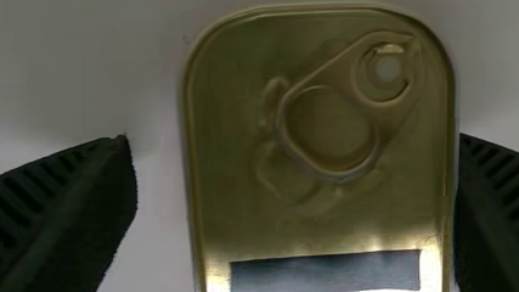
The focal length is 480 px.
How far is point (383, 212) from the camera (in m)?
0.10
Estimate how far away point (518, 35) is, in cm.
14.5
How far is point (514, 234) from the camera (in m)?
0.08
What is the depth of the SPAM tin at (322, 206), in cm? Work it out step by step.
True size ≈ 5.7 cm
Endpoints: (189, 206), (452, 206)
Size in the image = 452 - 189 = 263 px
Depth = focal length × true size / size in the image = 480 × 5.7 / 263 = 10.4 cm
